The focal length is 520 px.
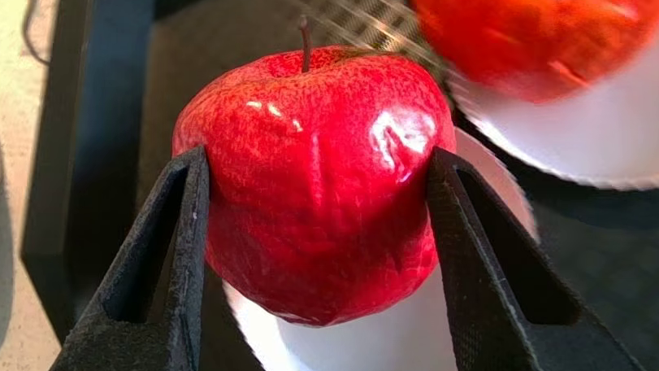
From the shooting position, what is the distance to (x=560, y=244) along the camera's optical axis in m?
0.174

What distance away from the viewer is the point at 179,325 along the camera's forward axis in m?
0.069

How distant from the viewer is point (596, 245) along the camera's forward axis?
0.170 m

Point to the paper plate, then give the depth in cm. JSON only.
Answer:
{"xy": [356, 367], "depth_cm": 17.7}

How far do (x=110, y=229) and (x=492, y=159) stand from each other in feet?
0.508

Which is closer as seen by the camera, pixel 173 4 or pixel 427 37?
pixel 427 37

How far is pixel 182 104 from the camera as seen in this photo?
23.6 centimetres

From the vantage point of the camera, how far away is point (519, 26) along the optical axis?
14.3cm

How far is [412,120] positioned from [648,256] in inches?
4.16

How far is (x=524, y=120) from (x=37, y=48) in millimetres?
260

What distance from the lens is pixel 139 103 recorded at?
24.1 centimetres

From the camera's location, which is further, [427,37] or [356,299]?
[427,37]

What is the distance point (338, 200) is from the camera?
98 millimetres

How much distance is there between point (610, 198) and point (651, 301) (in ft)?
0.104

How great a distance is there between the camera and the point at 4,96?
0.925 feet

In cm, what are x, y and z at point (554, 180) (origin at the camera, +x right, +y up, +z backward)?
(7.2, 0.2, -17.8)

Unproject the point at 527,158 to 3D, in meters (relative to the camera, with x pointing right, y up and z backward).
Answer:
(0.061, 0.009, -0.171)

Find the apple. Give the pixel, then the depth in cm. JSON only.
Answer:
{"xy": [314, 181], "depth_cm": 9.6}
